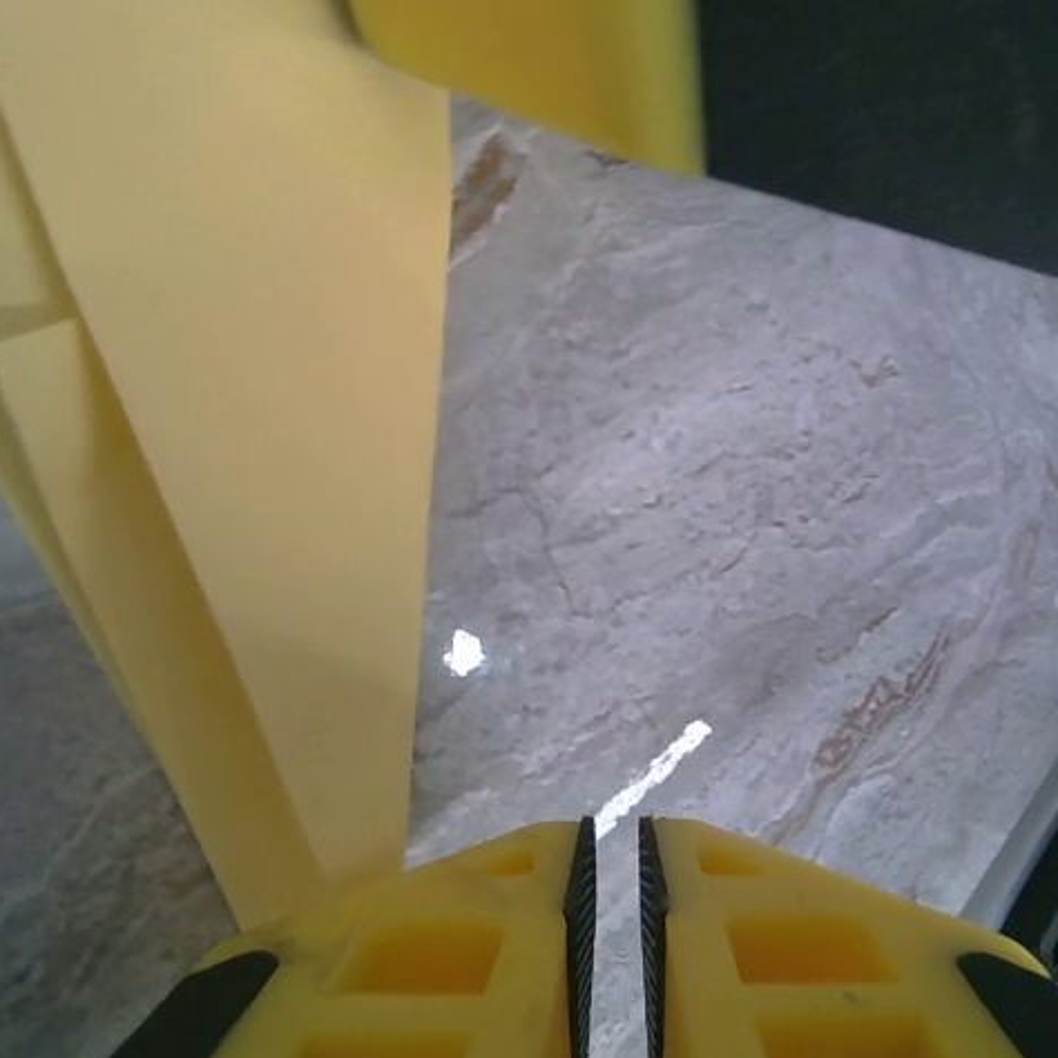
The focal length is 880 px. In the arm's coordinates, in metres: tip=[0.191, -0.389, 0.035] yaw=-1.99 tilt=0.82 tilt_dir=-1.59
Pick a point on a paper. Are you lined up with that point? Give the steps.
Paper: pixel (239, 179)
Where the gripper would land, going straight down: (493, 801)
Gap right in the picture ≈ -0.027 m
Gap up in the picture ≈ 0.069 m
Picture right, in the arm's axes = (cos(yaw), sin(yaw)) = (cos(-1.99), sin(-1.99)) = (-0.407, -0.913)
Picture up, in the arm's axes = (-sin(yaw), cos(yaw)) = (0.913, -0.407)
Move = gap right * picture right + gap up * picture up = -0.027 * (-0.407, -0.913) + 0.069 * (0.913, -0.407) = (0.074, -0.003) m
Target = tip + move = (0.191, -0.389) + (0.074, -0.003) = (0.265, -0.392) m
Distance to move = sqrt(0.074^2 + (-0.003)^2) = 0.074 m
Lined up (within 0.02 m)? 0.074 >= 0.02, so no
